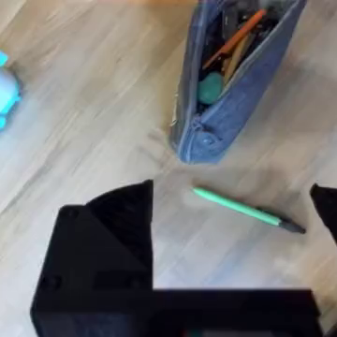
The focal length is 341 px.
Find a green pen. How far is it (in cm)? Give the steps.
Position in the image: (246, 210)
Endpoints: (192, 190), (305, 231)
Size in the image = √((305 - 192)² + (231 - 190)²) = 120 px
Actual size ≈ 15.0 cm
Depth = focal length × actual size / size in the image = 341 × 15.0 / 120 = 42.6 cm
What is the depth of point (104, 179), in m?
0.477
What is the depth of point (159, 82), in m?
0.474
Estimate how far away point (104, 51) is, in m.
0.490
